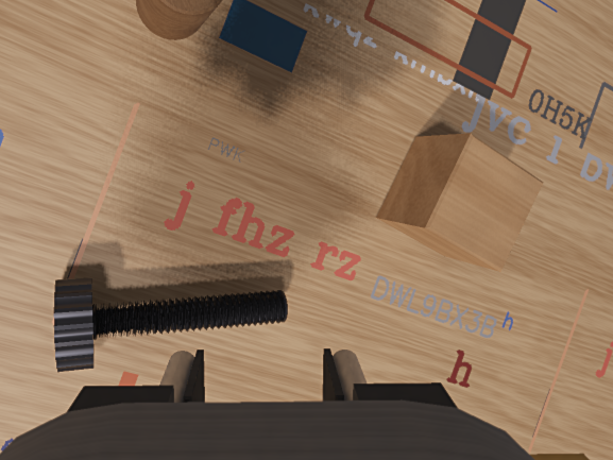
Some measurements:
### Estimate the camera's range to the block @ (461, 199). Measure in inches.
10.3

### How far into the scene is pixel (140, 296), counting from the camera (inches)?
10.4

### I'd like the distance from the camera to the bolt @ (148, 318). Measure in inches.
9.5

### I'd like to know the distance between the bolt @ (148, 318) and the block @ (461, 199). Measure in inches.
5.9

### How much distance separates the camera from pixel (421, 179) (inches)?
11.0

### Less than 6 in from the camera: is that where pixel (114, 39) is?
no

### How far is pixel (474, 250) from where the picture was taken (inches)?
10.6

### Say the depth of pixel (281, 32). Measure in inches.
10.7

